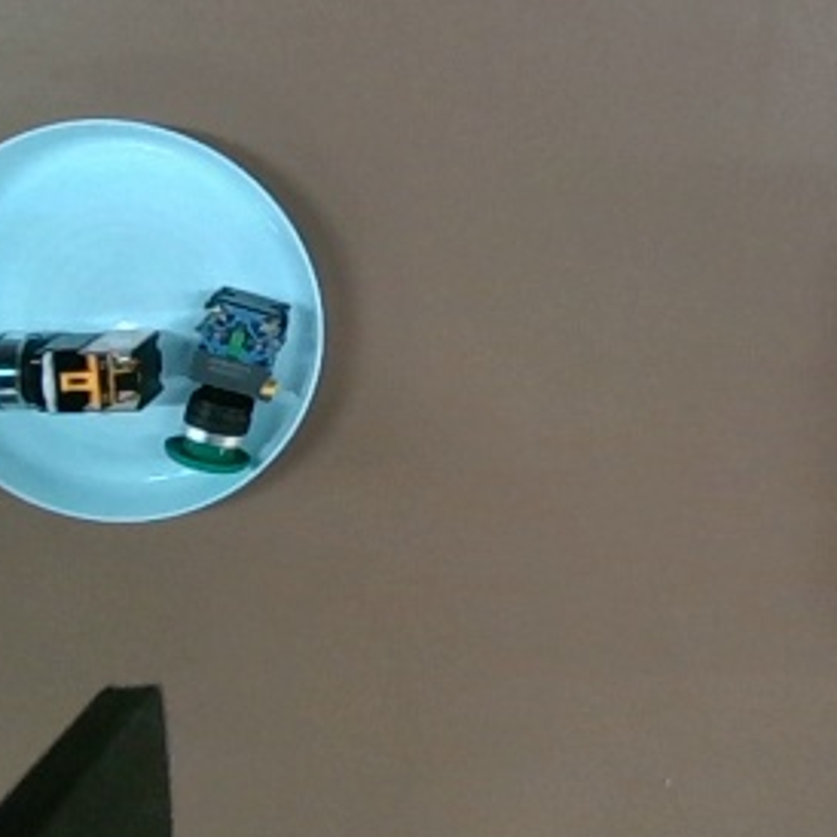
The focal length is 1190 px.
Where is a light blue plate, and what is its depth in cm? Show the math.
Pixel: (90, 224)
Endpoints: (111, 120), (111, 520)
Size in pixels = 520 - 120 = 400 px
Physical size ≈ 18.3 cm
Depth = focal length · physical size / size in pixels = 1190 · 18.3 / 400 = 54.4 cm
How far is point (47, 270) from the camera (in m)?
0.536
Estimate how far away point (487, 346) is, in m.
0.557
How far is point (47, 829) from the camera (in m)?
0.117
